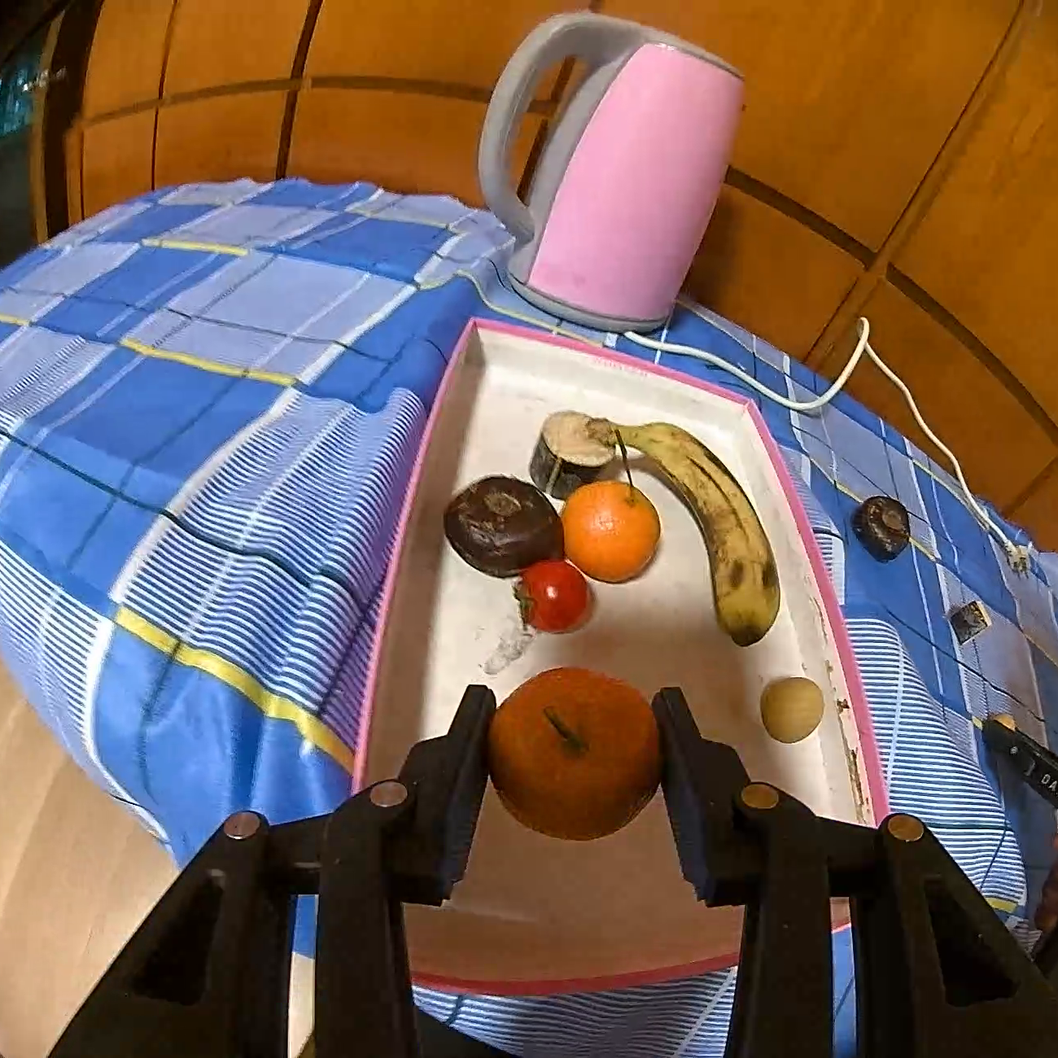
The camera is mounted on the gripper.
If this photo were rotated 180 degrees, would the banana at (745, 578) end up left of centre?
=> yes
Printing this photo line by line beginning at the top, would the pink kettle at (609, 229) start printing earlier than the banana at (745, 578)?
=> yes
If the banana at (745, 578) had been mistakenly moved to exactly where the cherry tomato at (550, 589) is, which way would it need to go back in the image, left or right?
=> right
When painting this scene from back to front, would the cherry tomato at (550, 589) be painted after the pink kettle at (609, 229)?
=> yes
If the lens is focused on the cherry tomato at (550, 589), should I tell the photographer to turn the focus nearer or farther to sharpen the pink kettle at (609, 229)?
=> farther
